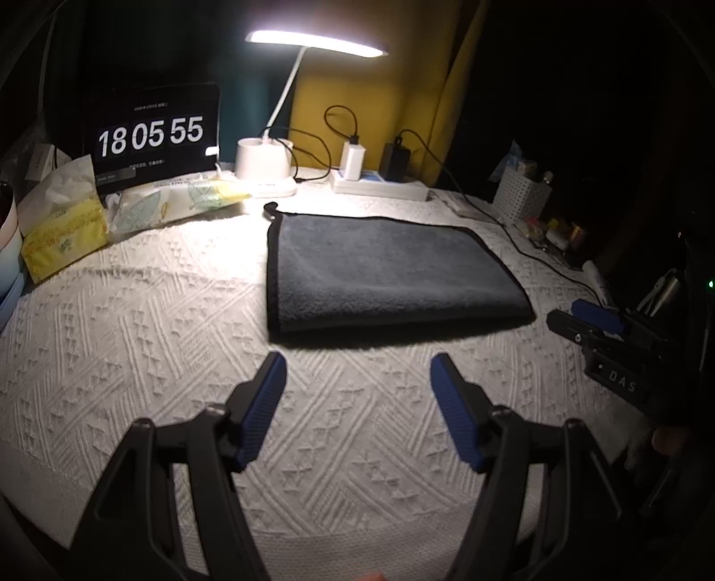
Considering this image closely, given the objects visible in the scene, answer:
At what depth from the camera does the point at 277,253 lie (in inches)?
9.44

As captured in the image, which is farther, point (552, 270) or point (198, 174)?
point (552, 270)

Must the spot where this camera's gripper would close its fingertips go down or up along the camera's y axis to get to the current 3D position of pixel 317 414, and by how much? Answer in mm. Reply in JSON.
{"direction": "down", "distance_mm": 47}

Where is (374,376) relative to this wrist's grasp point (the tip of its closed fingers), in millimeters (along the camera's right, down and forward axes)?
(14, 31, 66)

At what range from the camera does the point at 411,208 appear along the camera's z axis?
1.501ft

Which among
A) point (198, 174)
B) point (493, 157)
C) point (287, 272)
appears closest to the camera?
point (287, 272)

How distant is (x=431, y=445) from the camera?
161 millimetres

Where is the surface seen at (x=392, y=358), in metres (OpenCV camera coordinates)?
(0.029, 0.055, 0.213)

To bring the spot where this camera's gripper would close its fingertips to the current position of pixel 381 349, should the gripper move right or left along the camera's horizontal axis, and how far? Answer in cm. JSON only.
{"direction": "right", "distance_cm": 2.1}

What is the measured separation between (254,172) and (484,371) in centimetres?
41.0

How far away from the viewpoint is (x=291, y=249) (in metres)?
0.256

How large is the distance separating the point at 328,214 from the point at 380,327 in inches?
8.02

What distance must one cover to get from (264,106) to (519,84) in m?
0.558

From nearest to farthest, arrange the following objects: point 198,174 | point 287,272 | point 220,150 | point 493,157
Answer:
point 287,272, point 198,174, point 220,150, point 493,157

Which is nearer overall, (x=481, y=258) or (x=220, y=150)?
(x=481, y=258)

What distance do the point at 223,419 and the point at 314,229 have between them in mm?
272

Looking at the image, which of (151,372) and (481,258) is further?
(481,258)

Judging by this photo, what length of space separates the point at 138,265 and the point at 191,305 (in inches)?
3.62

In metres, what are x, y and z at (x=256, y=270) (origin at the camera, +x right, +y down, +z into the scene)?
(-0.097, -0.018, 0.254)

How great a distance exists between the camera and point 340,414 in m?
0.168

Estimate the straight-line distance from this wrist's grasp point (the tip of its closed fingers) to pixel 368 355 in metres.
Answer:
0.082

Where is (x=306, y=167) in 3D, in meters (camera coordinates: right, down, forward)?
(-0.095, -0.232, 0.485)

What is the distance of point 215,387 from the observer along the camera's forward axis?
0.159 metres

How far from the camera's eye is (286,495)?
0.120 metres

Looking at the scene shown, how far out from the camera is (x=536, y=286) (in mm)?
354

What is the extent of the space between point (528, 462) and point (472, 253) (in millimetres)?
333

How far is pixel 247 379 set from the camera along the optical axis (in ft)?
0.560
